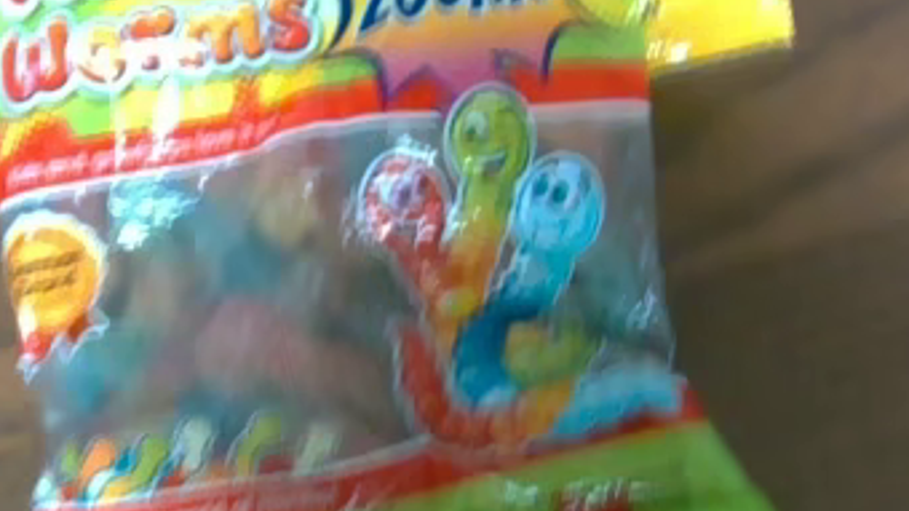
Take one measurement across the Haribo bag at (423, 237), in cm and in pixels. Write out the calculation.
Physical size ≈ 12.9 cm
Edge pixels: (6, 270), (654, 220)
Size in the image = √((654 − 6)² + (270 − 220)²) = 650 px
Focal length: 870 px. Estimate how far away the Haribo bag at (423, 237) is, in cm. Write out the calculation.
Depth = focal length × physical size ÷ size in the image = 870 × 12.9 ÷ 650 = 17.3 cm
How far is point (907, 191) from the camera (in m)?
0.179
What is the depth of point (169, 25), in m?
0.169
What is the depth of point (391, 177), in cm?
16.5
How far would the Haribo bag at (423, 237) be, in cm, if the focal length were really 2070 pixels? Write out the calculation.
Depth = focal length × physical size ÷ size in the image = 2070 × 12.9 ÷ 650 = 41.1 cm
